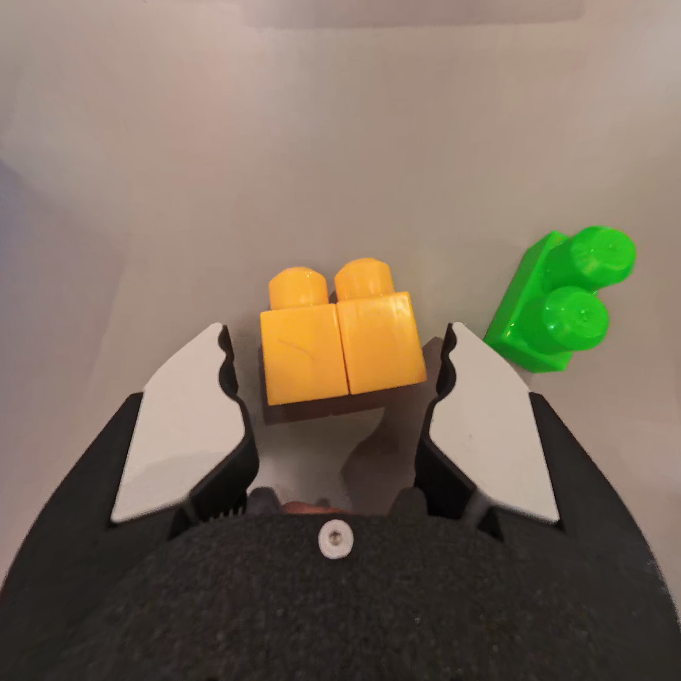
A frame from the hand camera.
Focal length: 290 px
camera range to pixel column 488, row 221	16.2 cm
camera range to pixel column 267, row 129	16.7 cm
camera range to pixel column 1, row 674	3.9 cm
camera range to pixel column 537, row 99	17.6 cm
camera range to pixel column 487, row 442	7.0 cm
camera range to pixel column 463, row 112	17.3 cm
